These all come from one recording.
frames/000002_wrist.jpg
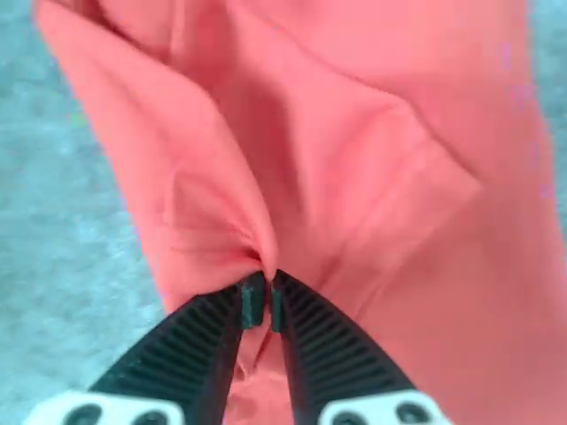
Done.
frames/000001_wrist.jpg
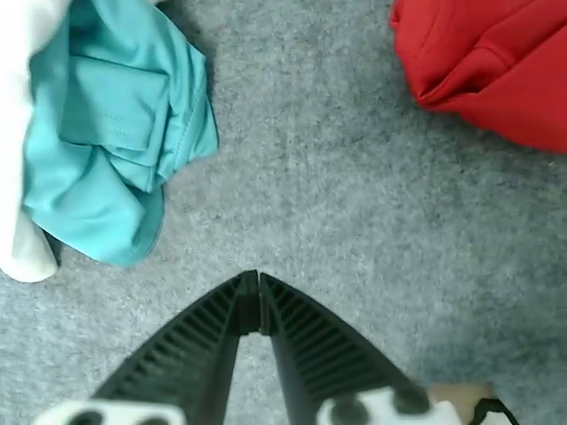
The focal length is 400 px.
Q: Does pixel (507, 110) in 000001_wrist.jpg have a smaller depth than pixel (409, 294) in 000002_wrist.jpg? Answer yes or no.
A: no
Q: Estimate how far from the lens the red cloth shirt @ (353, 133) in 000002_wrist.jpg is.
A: 12.2 cm
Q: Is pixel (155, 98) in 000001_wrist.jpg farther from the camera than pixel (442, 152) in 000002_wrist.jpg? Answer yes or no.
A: yes
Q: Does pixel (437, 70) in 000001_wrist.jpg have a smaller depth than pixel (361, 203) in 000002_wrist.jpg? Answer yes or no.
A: no
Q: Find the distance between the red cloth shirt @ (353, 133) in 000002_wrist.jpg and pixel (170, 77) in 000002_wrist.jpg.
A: 5.5 cm
